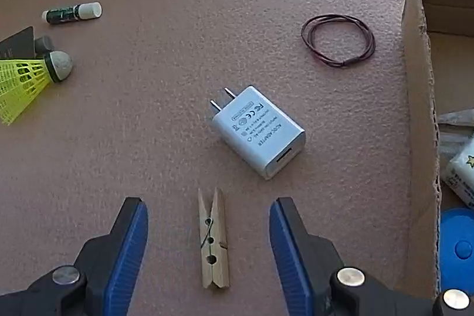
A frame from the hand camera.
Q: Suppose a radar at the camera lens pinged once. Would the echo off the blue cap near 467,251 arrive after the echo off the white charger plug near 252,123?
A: no
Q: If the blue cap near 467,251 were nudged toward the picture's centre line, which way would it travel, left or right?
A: left
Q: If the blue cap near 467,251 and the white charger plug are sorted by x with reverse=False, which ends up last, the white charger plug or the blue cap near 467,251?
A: the blue cap
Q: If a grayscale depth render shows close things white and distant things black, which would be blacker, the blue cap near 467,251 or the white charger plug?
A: the white charger plug
